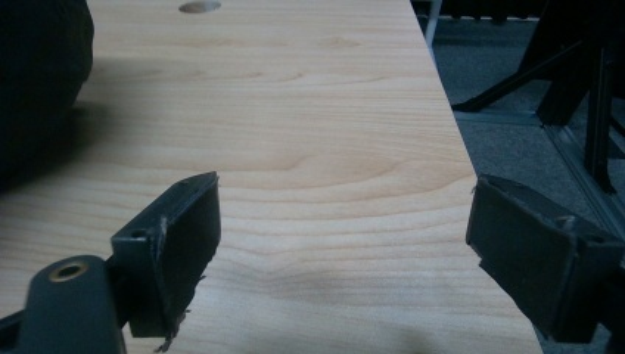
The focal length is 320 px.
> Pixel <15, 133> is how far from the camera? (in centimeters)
15.3 centimeters
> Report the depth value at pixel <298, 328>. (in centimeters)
11.7 centimeters
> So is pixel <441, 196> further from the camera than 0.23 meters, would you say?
no
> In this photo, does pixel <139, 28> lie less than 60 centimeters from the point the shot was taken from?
yes
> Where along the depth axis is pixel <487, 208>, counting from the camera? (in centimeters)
8.7 centimeters
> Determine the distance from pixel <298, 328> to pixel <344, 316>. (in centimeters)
1.8 centimeters
